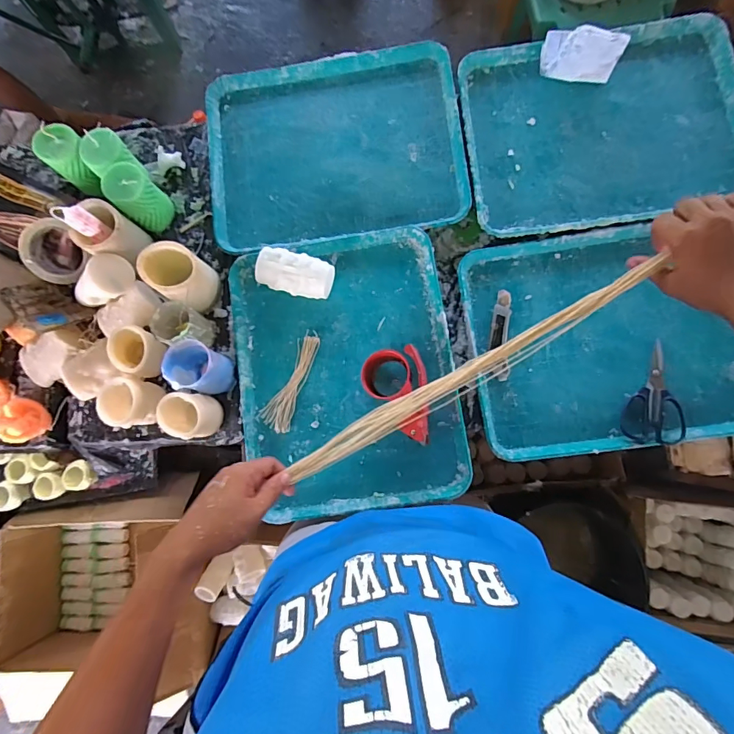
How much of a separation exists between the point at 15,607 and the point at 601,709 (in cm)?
146.9

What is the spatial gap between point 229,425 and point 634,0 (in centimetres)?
144.4

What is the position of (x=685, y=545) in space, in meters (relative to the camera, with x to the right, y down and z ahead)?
(0.855, 0.479, 1.150)

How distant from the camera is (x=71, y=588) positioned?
127.6cm

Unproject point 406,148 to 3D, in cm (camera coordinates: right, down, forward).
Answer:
(6.8, -38.0, 74.4)

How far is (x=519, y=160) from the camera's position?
0.730 metres

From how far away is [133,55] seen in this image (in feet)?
5.507

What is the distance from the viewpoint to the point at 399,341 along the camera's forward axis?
2.306 ft

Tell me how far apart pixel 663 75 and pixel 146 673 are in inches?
42.59

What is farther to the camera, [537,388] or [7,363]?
[7,363]

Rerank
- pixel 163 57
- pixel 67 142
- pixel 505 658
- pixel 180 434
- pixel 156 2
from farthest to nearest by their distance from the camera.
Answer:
pixel 163 57 > pixel 156 2 > pixel 67 142 > pixel 180 434 > pixel 505 658

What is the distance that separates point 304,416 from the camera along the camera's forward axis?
0.694 meters

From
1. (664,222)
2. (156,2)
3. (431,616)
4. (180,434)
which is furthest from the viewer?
(156,2)

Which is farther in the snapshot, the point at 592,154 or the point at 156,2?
the point at 156,2

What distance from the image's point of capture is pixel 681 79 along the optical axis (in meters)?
0.713

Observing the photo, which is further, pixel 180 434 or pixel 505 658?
pixel 180 434

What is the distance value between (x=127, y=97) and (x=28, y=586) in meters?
1.761

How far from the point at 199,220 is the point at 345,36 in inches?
51.92

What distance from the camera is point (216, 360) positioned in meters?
0.640

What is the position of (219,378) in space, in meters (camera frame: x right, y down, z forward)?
(-0.227, 0.018, 0.660)

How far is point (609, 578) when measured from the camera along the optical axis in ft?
3.312

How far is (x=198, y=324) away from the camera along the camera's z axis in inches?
26.18

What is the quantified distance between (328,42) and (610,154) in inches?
54.23
